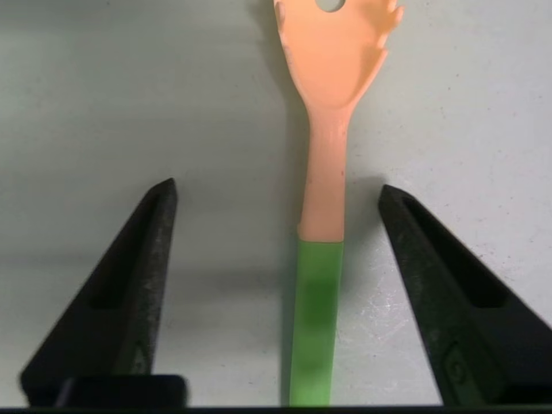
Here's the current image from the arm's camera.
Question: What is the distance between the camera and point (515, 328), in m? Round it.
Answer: 0.07 m

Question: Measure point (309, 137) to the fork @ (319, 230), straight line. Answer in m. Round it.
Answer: 0.03 m

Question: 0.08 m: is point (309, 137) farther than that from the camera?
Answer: Yep

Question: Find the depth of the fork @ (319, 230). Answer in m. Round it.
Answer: 0.12 m

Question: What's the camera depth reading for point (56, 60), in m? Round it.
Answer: 0.11 m

